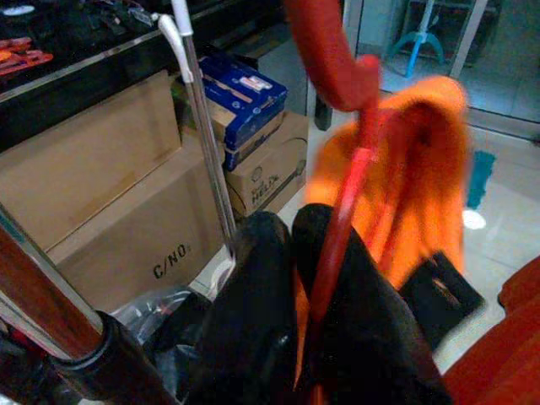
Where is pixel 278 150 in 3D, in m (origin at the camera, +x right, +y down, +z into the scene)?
(0.033, -0.142, 1.016)

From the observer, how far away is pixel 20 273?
0.347ft

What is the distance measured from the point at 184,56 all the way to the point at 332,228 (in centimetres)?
56.3

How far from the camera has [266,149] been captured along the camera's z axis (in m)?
0.987

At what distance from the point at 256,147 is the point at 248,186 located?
0.111 meters

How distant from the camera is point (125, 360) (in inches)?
6.32

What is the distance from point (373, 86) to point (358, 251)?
0.032 m

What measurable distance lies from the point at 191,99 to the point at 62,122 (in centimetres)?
21.3

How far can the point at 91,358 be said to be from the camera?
144mm

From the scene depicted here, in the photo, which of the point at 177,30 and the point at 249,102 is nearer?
the point at 177,30

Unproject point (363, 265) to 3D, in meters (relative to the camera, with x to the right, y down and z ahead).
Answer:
(0.019, 0.013, 0.066)

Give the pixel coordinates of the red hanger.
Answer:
(346, 186)

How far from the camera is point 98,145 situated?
0.635m

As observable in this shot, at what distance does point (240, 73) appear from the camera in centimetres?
91.9

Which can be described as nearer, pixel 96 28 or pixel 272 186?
pixel 96 28

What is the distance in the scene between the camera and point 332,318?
6.2cm

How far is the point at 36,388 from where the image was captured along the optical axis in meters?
0.745
